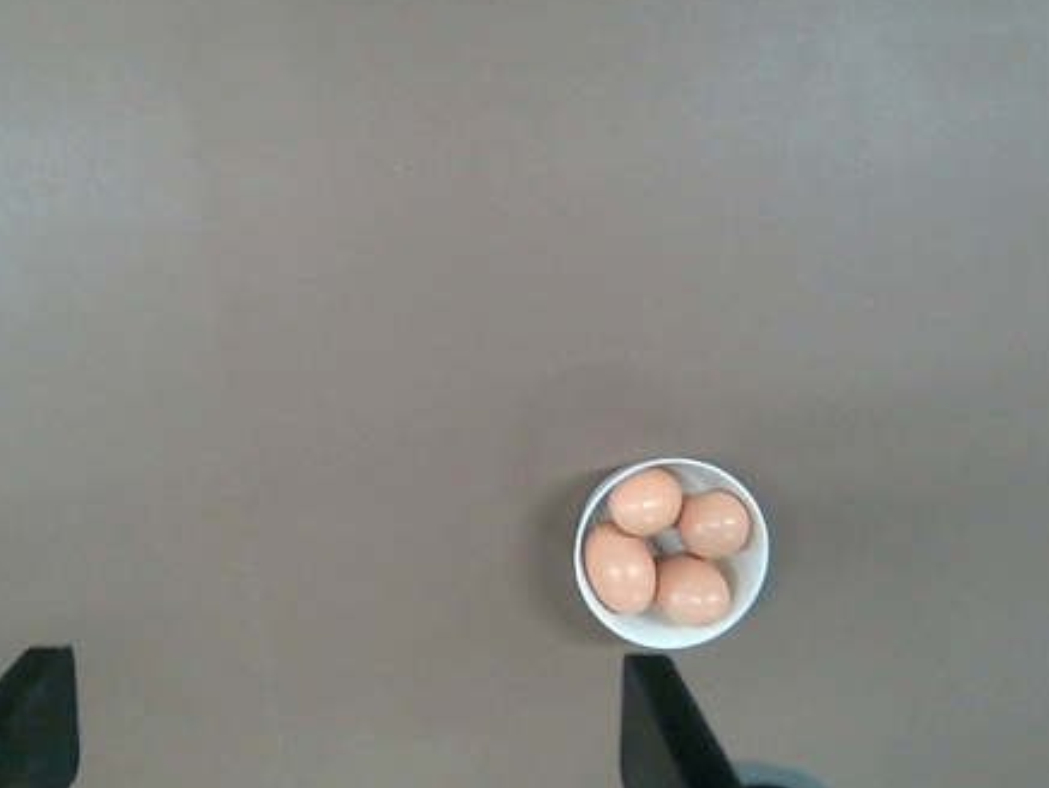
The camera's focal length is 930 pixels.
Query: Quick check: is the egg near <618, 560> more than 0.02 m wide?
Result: yes
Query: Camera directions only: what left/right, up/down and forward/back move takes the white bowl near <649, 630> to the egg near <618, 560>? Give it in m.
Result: left: 0.020 m, up: 0.043 m and back: 0.003 m
